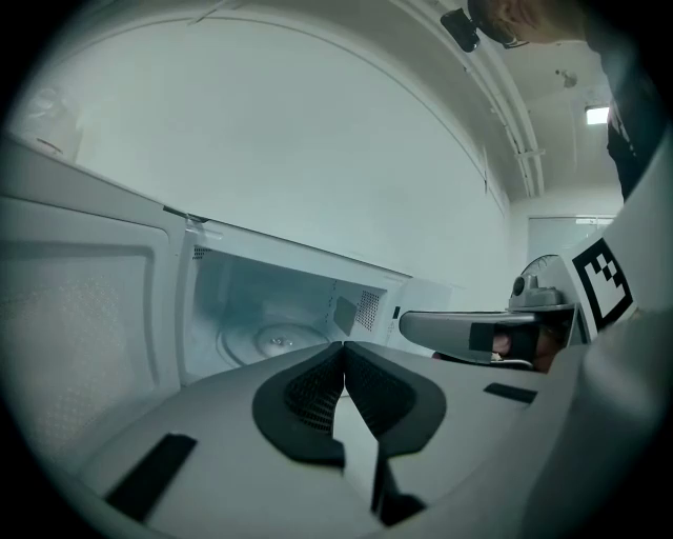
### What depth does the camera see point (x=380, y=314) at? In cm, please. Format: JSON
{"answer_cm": 25.5}

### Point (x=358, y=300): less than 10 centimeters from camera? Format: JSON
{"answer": false}

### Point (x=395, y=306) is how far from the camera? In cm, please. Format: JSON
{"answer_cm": 25.7}

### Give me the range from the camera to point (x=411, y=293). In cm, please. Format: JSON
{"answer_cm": 26.7}

